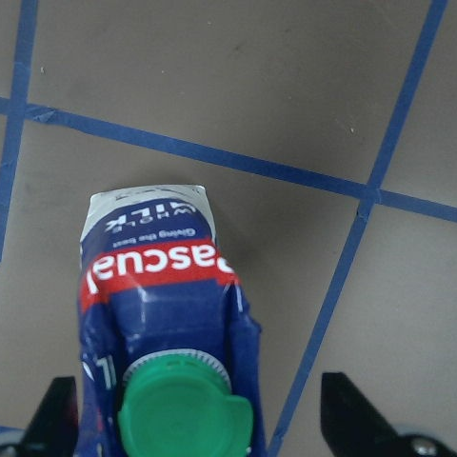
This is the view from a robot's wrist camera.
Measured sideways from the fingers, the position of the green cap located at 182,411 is 0.3 in to the left.
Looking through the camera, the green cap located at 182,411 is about 4.4 in away.
